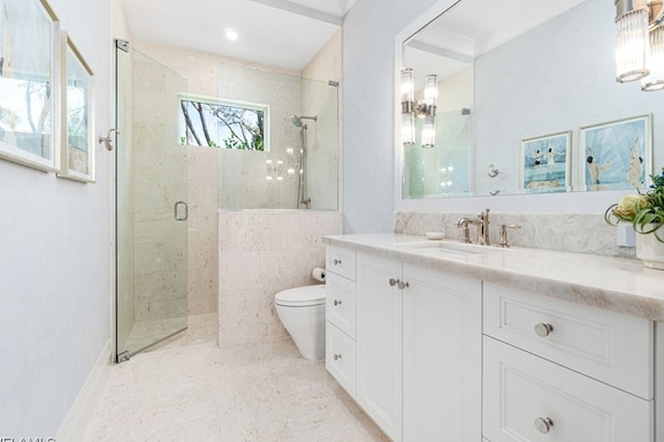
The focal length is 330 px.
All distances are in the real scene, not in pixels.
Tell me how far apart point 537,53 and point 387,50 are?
1135 millimetres

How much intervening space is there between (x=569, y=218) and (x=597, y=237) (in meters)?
0.12

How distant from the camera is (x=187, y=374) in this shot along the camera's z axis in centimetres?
207

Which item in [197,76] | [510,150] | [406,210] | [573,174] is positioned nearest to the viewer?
[573,174]

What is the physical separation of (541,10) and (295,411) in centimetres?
211

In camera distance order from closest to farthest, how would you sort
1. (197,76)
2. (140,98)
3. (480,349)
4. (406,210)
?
(480,349) < (406,210) < (140,98) < (197,76)

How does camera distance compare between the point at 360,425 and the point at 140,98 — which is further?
the point at 140,98

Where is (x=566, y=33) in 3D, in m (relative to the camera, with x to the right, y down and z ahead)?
(0.88, -0.70, 1.18)

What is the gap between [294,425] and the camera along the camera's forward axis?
158 cm

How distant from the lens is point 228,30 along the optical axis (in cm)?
284

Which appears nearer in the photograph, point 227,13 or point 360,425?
point 360,425

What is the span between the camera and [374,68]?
2353mm

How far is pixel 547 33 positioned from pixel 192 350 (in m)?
2.75

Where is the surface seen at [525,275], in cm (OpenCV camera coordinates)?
(45, 13, 75)

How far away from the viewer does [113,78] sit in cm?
217

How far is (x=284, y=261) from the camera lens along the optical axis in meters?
2.64

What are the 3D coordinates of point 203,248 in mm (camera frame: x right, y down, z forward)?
(-1216, 253, 3181)

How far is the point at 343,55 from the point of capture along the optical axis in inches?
110

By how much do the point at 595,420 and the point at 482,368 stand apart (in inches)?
10.6

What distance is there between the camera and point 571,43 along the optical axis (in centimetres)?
116

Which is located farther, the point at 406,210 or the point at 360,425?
the point at 406,210

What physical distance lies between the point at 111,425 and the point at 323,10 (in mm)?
3081

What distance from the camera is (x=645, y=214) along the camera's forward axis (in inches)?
31.2
